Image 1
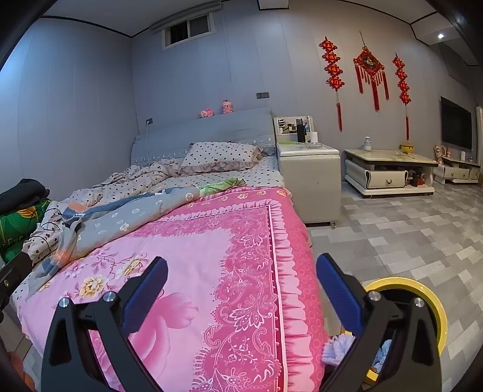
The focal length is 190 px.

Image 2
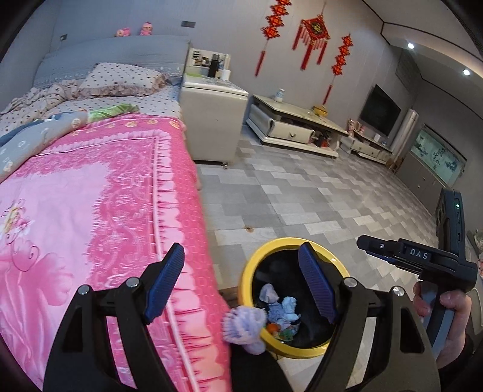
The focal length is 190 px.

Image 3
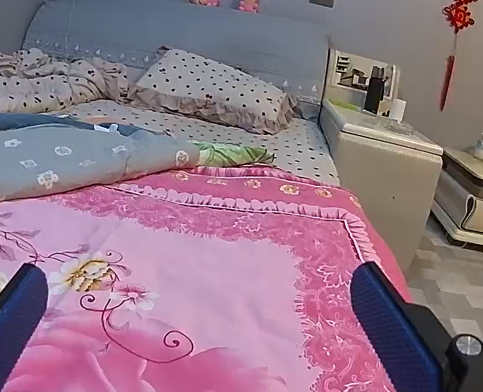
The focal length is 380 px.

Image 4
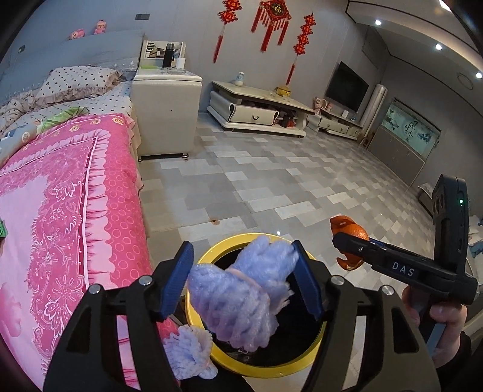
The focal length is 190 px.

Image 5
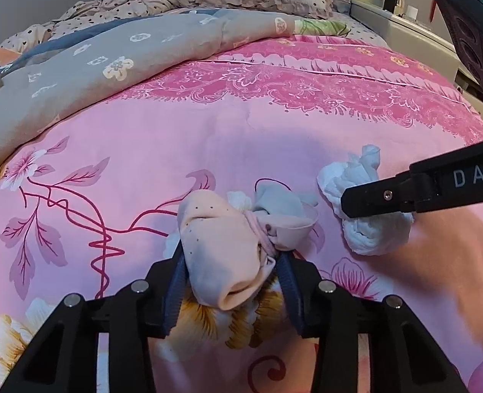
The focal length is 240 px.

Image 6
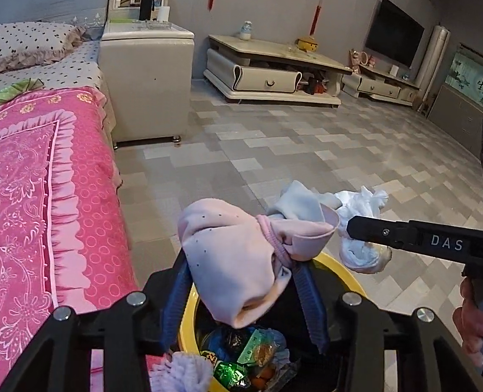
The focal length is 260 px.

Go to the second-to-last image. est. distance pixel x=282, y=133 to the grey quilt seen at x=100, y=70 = 0.25 m
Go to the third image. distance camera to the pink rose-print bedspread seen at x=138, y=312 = 0.44 m
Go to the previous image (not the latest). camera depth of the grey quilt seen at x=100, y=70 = 0.24 m
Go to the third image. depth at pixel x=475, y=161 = 2.14 m
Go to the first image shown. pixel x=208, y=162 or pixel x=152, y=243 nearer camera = pixel x=152, y=243
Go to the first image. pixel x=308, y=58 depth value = 1.76 m
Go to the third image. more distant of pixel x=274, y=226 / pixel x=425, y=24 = pixel x=425, y=24
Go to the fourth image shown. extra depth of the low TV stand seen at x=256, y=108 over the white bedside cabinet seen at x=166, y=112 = 0.85 m
